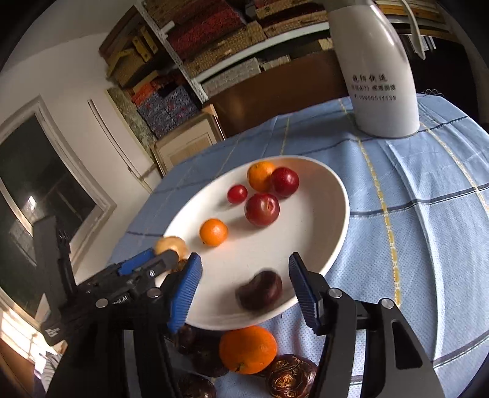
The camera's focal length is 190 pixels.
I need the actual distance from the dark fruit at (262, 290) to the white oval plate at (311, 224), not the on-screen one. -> About 95 mm.
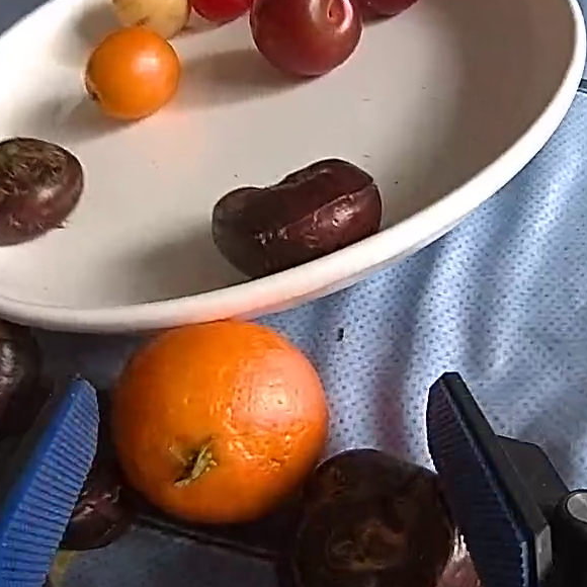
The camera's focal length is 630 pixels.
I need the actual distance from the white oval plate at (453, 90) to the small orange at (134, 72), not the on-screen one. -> About 116 mm.
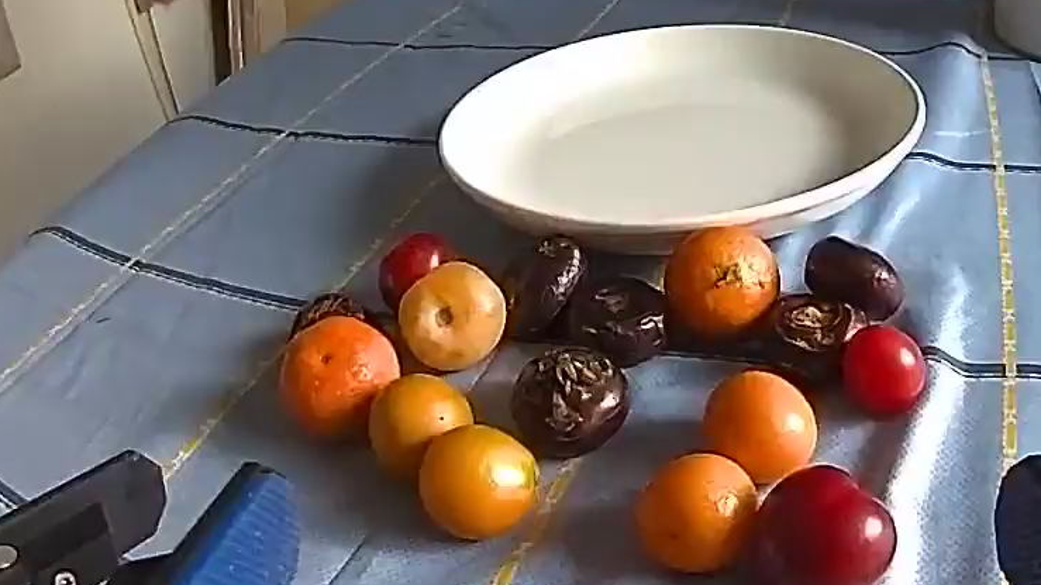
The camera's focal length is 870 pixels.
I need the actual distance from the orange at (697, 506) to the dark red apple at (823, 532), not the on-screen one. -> About 38 mm.
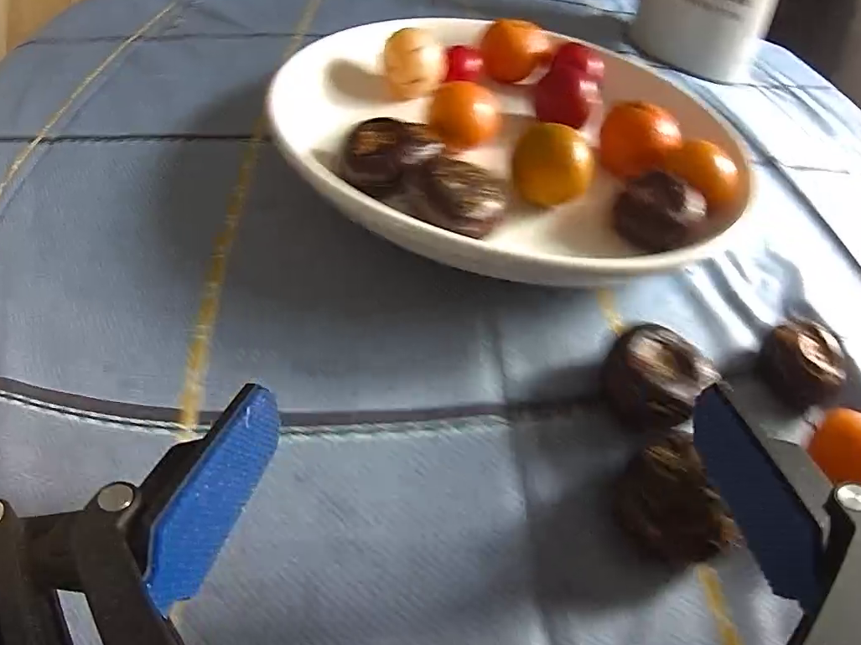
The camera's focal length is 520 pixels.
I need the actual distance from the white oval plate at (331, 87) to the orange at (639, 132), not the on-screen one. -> About 172 mm.
